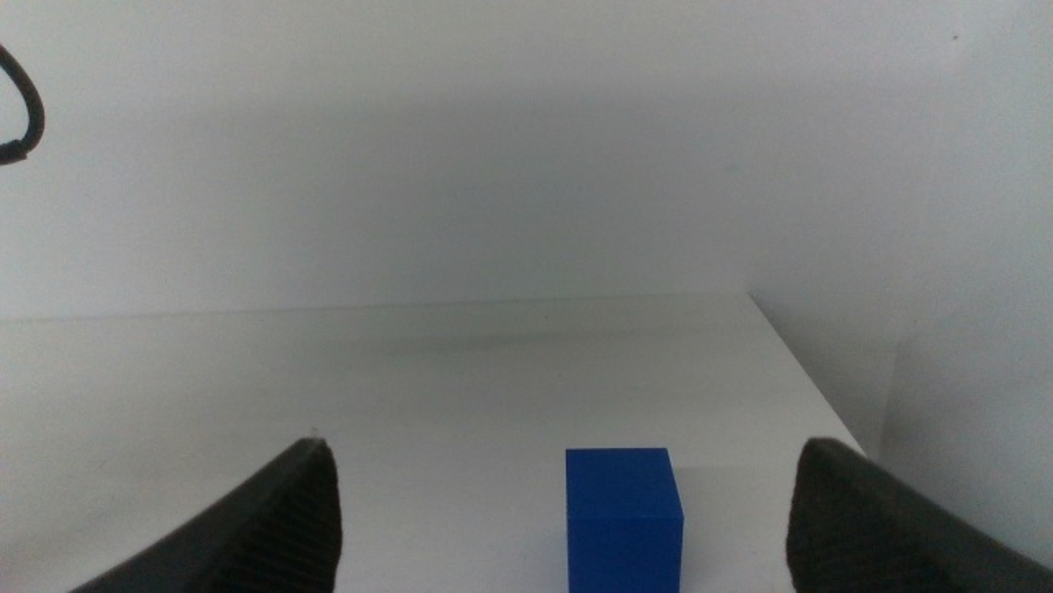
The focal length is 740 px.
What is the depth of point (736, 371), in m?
0.536
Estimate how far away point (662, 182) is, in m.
0.625
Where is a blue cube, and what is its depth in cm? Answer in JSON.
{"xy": [622, 499], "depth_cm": 32.5}
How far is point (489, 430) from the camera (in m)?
0.478
